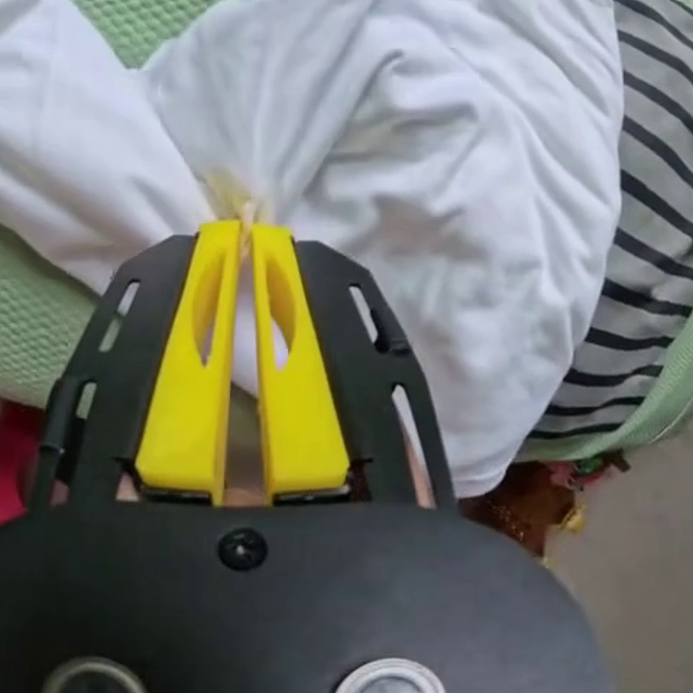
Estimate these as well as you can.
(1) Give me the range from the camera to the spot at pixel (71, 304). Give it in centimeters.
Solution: Estimated at 18.8 centimeters.
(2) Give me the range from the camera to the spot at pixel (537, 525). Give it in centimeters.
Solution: Somewhere near 110.4 centimeters.
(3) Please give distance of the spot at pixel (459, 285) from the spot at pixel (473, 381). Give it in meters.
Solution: Looks like 0.053 meters.
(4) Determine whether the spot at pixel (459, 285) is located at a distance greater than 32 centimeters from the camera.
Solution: No.
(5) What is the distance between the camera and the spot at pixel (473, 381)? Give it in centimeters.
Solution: Estimated at 22.2 centimeters.
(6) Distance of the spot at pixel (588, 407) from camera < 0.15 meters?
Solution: No.
